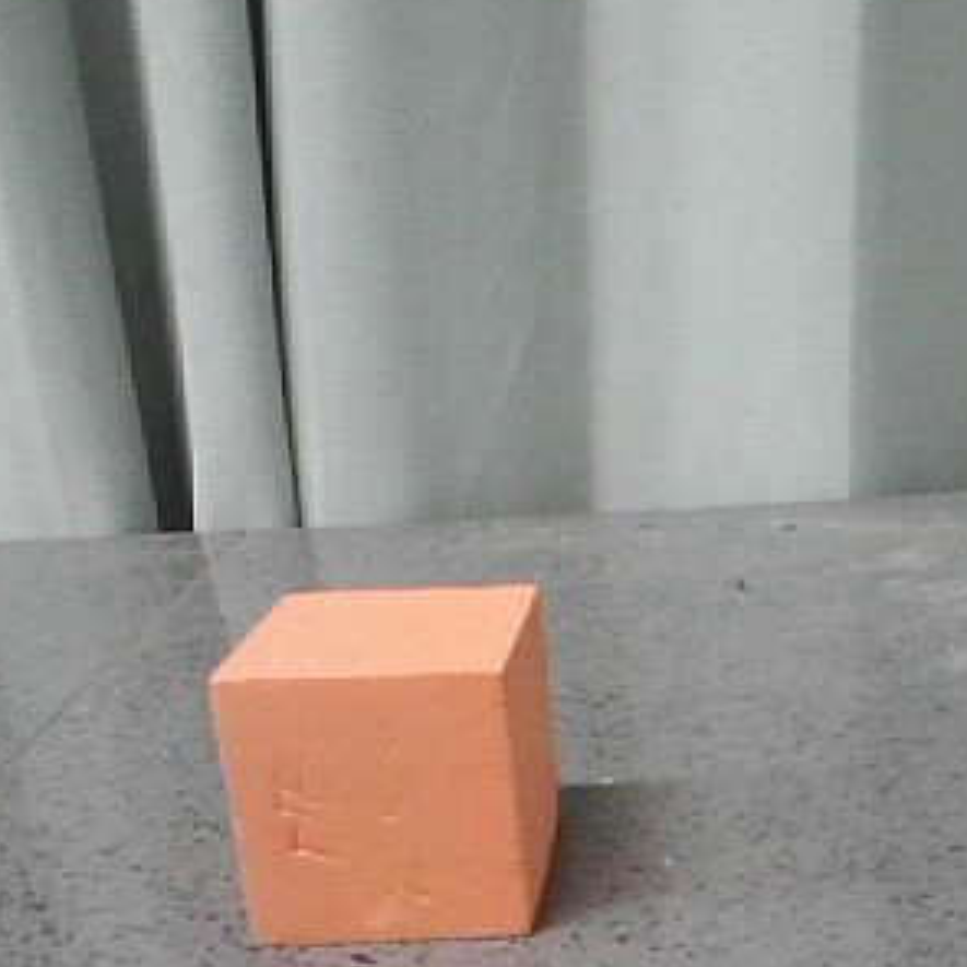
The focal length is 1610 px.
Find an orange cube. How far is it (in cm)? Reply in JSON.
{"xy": [381, 768], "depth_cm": 33.1}
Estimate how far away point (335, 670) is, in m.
0.326
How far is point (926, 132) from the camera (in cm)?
62.6
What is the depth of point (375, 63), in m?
0.596
